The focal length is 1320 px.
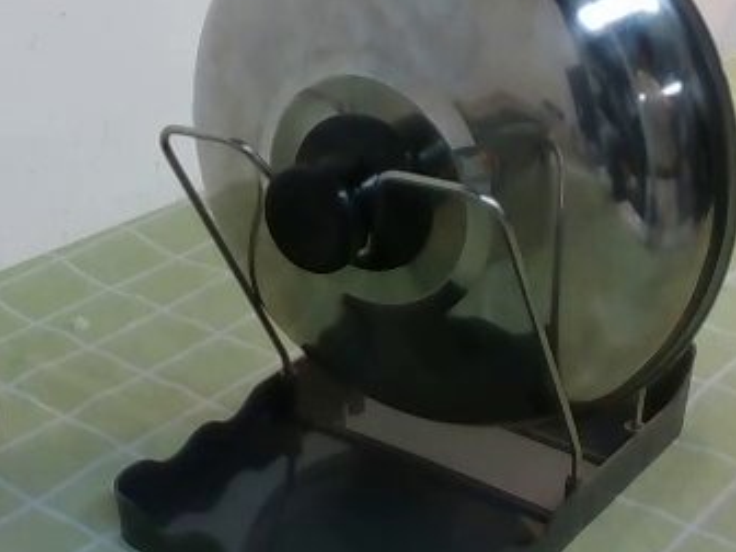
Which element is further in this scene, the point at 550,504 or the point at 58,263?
the point at 58,263

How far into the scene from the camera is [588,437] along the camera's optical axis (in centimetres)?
54.6

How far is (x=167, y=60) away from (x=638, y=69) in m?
0.37

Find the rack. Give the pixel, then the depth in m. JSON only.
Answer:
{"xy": [342, 522], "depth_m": 0.509}

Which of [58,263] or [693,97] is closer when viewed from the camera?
[693,97]

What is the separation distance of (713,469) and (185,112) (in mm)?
362

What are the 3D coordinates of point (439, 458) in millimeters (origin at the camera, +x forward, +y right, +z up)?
(551, 30, -76)

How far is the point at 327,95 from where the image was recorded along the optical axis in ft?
1.52

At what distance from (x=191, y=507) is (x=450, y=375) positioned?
4.57 inches

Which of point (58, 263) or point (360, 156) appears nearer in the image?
point (360, 156)

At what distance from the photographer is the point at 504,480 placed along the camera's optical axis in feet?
1.76

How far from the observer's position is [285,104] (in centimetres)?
47.7

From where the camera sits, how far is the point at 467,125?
43.5 centimetres

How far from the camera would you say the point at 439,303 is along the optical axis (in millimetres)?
476

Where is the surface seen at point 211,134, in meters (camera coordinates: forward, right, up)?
(0.509, -0.060, 0.055)

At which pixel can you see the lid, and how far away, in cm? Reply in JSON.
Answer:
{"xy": [493, 97], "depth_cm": 42.8}

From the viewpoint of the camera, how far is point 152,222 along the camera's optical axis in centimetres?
77.5

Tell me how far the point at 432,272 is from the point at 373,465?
0.364 feet

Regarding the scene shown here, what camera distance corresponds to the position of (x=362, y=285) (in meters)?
0.49
